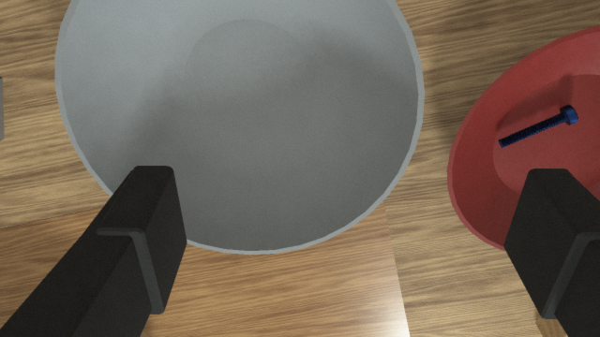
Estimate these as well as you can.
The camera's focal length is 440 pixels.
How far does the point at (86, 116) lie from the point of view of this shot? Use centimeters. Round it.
about 23 centimeters
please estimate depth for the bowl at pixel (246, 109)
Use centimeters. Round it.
about 26 centimeters
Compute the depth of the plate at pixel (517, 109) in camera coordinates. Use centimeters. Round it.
about 26 centimeters
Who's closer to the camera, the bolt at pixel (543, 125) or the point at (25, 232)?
the bolt at pixel (543, 125)
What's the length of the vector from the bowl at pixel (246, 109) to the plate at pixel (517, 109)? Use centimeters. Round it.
about 16 centimeters
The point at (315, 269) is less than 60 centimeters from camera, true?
yep
